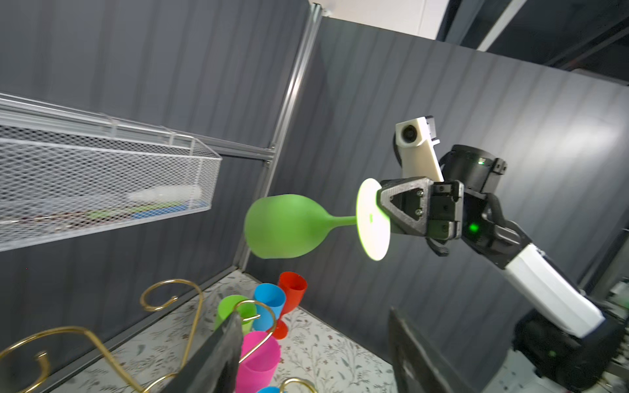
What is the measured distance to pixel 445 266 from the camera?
70.2cm

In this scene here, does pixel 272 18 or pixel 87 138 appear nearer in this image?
pixel 87 138

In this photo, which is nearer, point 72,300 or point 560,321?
point 560,321

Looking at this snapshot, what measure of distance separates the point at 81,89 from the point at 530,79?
0.969 metres

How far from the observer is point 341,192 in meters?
0.786

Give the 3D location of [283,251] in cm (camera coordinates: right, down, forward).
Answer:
(-3.8, 6.4, 27.6)

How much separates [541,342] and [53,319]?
0.840 metres

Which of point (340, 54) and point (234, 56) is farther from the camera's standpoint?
point (340, 54)

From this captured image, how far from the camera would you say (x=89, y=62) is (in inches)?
12.22

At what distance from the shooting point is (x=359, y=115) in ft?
2.435

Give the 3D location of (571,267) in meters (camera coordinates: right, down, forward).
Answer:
(0.710, 0.182, 0.607)

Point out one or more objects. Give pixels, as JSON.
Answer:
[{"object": "green wine glass", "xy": [285, 226]}, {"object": "gold wire rack", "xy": [196, 318]}]

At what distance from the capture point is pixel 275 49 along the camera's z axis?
0.658 m

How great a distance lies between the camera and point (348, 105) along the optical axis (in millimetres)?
751

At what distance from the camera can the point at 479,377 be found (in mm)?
701

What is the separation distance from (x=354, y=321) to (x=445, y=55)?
0.871m

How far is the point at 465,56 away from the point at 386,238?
0.678 m

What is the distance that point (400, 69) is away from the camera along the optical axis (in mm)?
690
